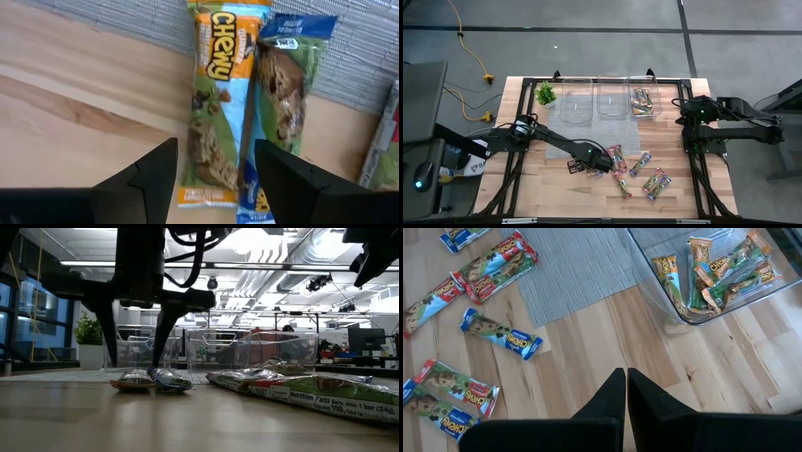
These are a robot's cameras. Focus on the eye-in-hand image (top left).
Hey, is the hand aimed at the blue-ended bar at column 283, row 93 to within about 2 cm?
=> no
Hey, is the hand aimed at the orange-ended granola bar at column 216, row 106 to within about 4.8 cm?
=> yes
